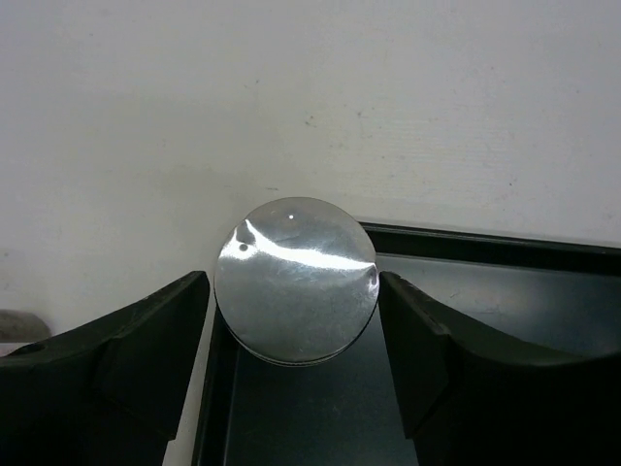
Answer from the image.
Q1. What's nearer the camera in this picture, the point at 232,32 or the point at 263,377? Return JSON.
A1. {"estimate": "point at 263,377"}

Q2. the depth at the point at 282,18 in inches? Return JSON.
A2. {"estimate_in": 14}

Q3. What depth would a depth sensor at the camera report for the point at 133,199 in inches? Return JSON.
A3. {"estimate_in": 12}

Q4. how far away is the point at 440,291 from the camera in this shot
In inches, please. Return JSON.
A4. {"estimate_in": 11}

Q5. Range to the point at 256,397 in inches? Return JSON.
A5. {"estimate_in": 10}

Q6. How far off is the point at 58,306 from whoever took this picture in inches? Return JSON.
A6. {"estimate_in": 11}

